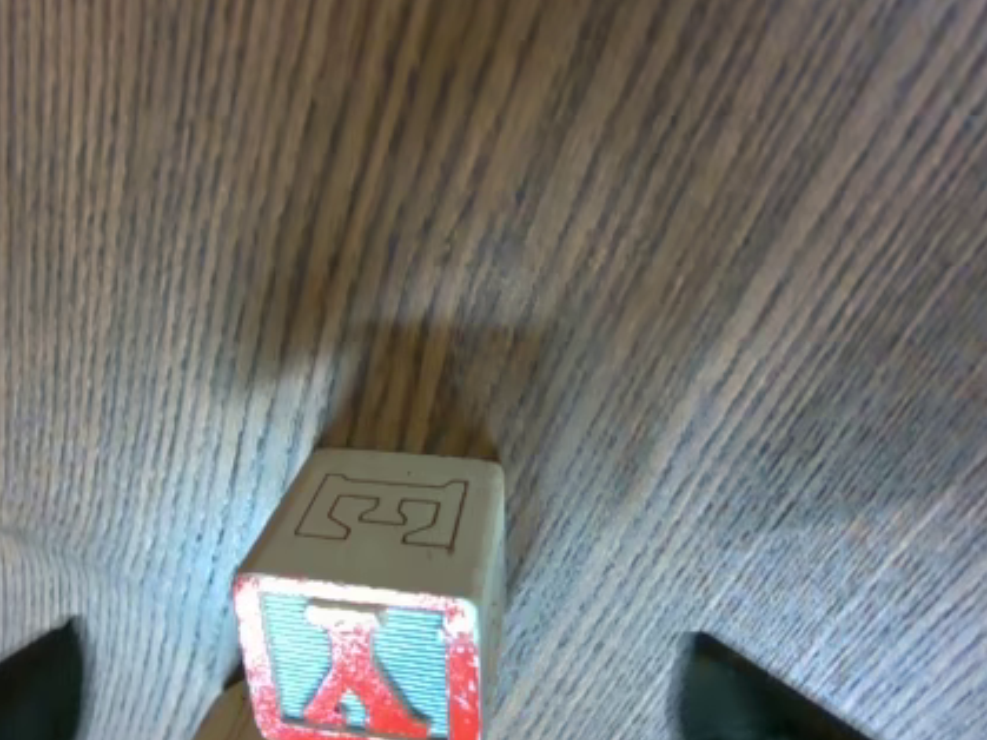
Fingers up or down in cam image for the cube at 371,576 = up
